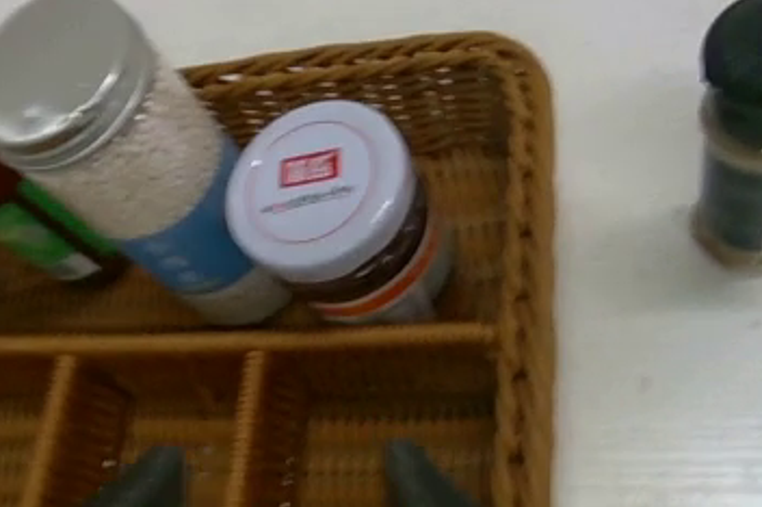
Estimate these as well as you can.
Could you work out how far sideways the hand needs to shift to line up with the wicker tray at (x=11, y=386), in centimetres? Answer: Approximately 13.1 centimetres to the left.
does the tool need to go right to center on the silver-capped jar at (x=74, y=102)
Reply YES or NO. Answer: NO
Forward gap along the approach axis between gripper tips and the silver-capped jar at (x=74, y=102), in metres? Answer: Approximately 0.132 metres.
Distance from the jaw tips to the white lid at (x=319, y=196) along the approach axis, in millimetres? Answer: 128 millimetres or so.
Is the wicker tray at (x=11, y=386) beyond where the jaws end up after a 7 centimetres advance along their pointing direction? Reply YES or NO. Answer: YES
